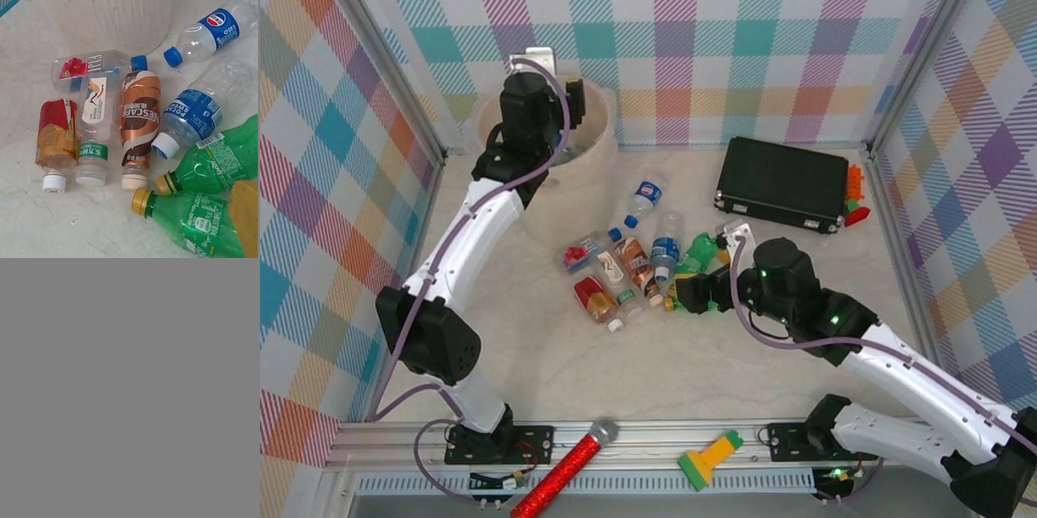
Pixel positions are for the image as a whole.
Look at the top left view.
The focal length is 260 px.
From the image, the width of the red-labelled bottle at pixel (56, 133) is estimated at 5.8 cm.
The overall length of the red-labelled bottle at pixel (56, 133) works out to 13.0 cm.
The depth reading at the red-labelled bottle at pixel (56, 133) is 36.3 cm.
